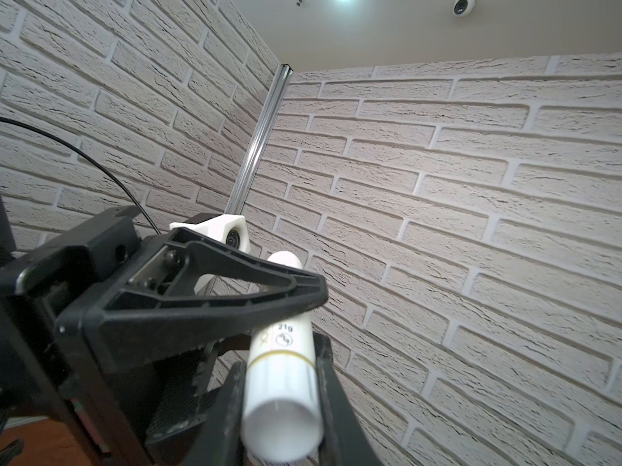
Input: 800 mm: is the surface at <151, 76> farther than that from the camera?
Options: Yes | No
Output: No
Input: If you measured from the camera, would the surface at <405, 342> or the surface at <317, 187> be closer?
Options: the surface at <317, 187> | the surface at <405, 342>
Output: the surface at <405, 342>
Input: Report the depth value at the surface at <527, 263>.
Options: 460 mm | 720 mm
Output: 460 mm
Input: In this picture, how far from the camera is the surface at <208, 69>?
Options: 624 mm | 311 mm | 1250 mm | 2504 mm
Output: 624 mm
